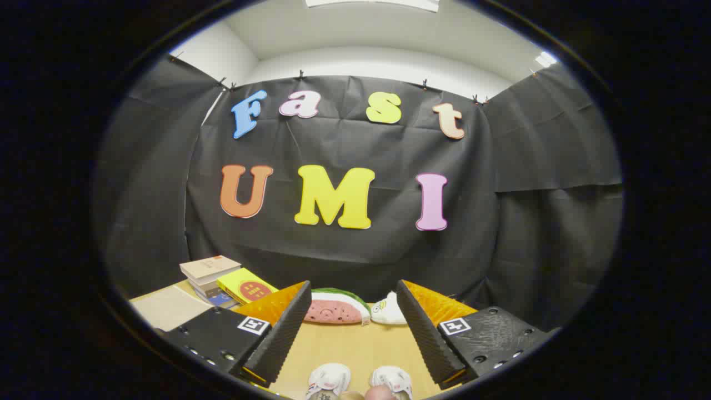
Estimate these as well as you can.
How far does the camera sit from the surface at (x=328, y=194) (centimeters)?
78.9 centimeters
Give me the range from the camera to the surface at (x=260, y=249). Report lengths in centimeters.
74.5 centimeters
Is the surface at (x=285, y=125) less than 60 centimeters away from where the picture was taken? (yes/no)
no
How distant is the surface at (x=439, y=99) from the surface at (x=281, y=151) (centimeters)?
99.0 centimeters
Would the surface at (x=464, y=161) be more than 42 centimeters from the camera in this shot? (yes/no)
yes
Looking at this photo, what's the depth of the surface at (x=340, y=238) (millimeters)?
779 millimeters
